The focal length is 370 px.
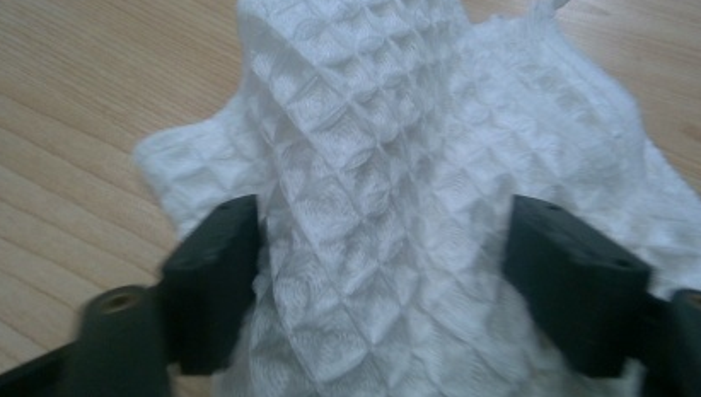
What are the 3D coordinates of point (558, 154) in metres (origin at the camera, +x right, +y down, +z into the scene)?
(0.052, -0.011, 0.092)

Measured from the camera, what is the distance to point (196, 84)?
138 mm

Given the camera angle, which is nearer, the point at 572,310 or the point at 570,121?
the point at 572,310

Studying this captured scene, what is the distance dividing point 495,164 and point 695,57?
0.416 ft

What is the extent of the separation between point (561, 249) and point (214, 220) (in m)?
0.070

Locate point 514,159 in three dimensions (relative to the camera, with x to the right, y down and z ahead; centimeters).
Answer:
(4.2, -1.0, 9.4)

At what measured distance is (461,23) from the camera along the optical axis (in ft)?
0.397

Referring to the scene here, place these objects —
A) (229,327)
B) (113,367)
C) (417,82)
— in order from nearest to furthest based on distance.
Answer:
(113,367) < (229,327) < (417,82)

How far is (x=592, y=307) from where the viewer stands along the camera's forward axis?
6.3cm

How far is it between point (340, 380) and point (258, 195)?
48 mm

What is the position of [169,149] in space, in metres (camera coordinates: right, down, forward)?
(-0.052, -0.014, 0.107)

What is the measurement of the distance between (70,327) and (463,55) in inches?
5.30

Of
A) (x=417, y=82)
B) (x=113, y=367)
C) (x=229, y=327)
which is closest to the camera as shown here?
(x=113, y=367)

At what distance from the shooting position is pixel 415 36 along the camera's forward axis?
0.310ft

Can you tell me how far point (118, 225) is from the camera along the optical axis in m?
0.112

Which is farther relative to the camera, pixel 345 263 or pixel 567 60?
pixel 567 60

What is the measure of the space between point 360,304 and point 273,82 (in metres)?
0.051

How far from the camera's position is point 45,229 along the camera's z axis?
0.111m

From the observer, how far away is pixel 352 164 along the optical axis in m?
0.077

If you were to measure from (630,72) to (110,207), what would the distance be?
195mm

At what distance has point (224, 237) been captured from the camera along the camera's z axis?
7.1cm

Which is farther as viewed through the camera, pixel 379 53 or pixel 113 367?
pixel 379 53

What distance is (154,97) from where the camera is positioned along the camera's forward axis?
13.5 centimetres
